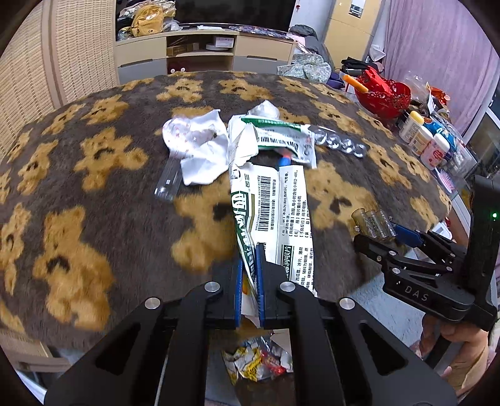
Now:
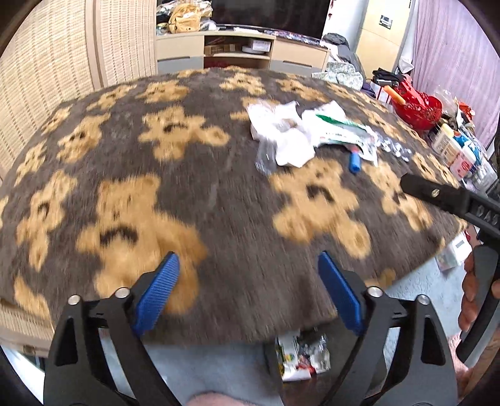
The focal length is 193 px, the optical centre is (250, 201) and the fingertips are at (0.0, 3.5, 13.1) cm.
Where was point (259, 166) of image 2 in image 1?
[158, 192]
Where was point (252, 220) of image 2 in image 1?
[153, 249]
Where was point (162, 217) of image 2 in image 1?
[85, 248]
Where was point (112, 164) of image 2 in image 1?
[54, 196]
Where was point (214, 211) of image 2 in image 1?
[122, 242]
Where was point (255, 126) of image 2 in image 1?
[168, 145]
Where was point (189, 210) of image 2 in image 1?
[103, 241]
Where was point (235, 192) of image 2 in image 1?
[141, 221]
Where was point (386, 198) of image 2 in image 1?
[320, 209]
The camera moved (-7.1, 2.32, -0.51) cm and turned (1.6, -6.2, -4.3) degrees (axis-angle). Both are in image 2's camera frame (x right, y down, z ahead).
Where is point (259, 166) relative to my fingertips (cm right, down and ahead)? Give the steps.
In image 1: (158, 192)
Lens distortion: too large to triangulate
Depth by eye ~ 19.5 cm
Right of the camera = (x - centre x) * depth / focal length = (259 - 250) * 19.5 / 193 = 0.9 cm
Down from the camera = (y - centre y) * depth / focal length = (166 - 201) * 19.5 / 193 = -3.5 cm
Offset = (right, down, depth) - fingertips = (0.9, -3.5, 19.5) - (0.0, 3.5, 13.1) = (0.9, -7.0, 6.4) cm
Between the fingers? no
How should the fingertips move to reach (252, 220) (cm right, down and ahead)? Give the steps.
In image 1: (153, 249)
Lens distortion: too large to triangulate
Depth by eye ~ 15.6 cm
Right of the camera = (x - centre x) * depth / focal length = (252 - 250) * 15.6 / 193 = 0.2 cm
Down from the camera = (y - centre y) * depth / focal length = (220 - 201) * 15.6 / 193 = 1.5 cm
Offset = (right, down, depth) - fingertips = (0.2, 1.5, 15.6) - (0.0, 3.5, 13.1) = (0.2, -2.0, 2.5) cm
Between the fingers? no
